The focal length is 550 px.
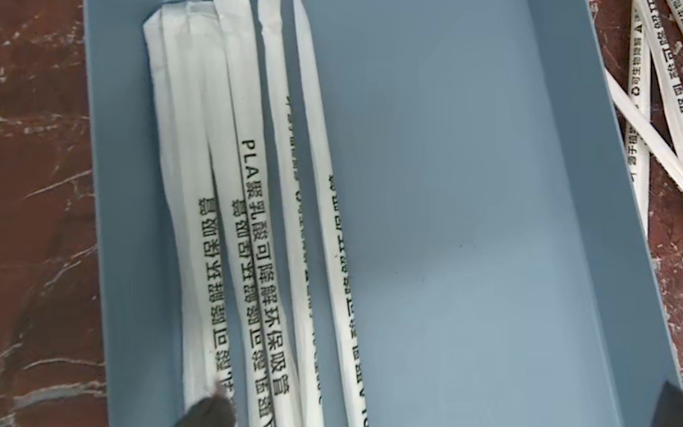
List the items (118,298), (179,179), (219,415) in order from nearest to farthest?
(219,415)
(118,298)
(179,179)

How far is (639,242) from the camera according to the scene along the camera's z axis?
0.647 feet

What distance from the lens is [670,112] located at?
0.769ft

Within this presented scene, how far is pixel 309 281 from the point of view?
228 millimetres

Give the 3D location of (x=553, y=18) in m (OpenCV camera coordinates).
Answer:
(0.092, -0.079, 0.221)

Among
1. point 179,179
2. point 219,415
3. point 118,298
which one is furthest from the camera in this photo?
point 179,179

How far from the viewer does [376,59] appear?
23.5 cm

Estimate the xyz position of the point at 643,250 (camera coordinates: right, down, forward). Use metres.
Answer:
(0.112, 0.013, 0.195)

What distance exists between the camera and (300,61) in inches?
9.09

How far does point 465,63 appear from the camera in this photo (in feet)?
0.774

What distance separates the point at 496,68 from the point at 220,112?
0.118 m

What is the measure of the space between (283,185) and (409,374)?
0.084 metres

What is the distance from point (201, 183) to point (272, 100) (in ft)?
0.130

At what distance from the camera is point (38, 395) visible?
0.763 feet

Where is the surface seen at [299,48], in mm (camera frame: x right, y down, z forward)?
(-17, -65, 232)

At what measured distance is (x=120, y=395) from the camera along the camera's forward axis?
20.2 centimetres

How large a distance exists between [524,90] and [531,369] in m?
0.110

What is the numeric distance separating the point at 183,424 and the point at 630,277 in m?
0.171

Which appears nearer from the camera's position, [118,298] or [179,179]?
[118,298]

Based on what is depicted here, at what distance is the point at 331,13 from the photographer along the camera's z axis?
0.237 meters

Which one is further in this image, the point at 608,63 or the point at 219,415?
the point at 608,63

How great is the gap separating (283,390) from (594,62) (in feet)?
0.541

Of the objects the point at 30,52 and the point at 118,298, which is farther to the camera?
the point at 30,52
